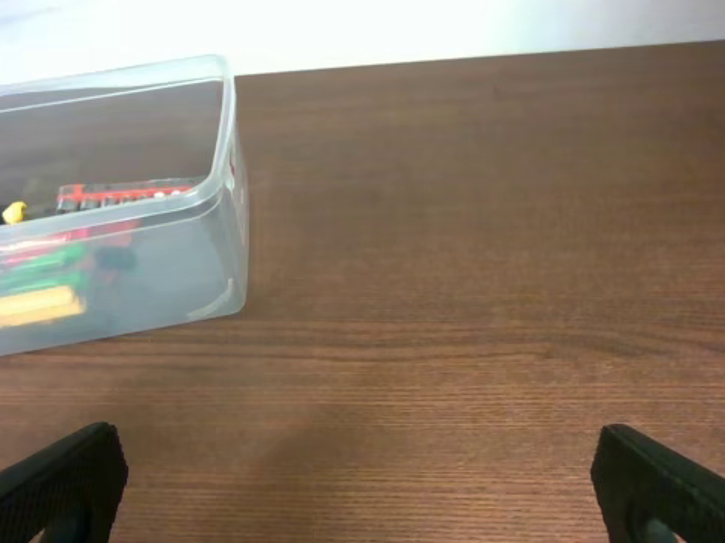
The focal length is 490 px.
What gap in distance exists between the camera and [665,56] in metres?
0.522

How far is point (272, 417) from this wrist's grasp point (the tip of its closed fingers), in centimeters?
17.4

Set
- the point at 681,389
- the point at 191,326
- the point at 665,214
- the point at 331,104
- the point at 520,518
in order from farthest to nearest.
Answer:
1. the point at 331,104
2. the point at 665,214
3. the point at 191,326
4. the point at 681,389
5. the point at 520,518

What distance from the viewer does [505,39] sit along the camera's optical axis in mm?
547

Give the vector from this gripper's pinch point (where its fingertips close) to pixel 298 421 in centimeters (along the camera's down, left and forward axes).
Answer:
(4.4, 3.2, 16.0)

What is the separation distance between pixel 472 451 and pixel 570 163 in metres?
0.264

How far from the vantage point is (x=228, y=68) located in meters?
0.354

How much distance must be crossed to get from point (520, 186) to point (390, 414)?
0.218 meters

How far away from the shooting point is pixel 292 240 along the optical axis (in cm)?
35.7

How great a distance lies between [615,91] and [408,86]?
204mm

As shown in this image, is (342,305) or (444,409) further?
(342,305)

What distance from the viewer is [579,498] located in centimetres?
21.7

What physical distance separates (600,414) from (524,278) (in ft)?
0.319

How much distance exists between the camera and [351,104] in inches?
19.83

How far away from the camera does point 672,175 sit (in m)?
0.377

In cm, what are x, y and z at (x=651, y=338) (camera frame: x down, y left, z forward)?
(3.7, -16.1, 27.4)

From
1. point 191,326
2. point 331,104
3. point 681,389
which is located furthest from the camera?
point 331,104

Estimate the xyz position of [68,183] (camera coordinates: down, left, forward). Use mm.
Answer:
(-75, 248, 408)

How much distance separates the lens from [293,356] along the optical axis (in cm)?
28.4

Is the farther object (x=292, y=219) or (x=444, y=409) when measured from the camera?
(x=292, y=219)

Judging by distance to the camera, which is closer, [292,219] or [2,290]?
[2,290]

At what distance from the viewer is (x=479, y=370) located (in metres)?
0.268

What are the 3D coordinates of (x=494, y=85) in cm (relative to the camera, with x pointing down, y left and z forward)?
(-19.3, -13.7, 50.7)

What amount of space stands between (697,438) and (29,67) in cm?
73.6

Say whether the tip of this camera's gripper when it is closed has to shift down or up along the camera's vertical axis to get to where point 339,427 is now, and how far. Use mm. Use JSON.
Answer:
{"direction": "down", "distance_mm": 45}

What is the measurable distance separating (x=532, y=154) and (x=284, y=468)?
1.037 ft

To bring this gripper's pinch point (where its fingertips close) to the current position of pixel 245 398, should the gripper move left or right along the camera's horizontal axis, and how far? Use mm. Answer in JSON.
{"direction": "left", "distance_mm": 63}
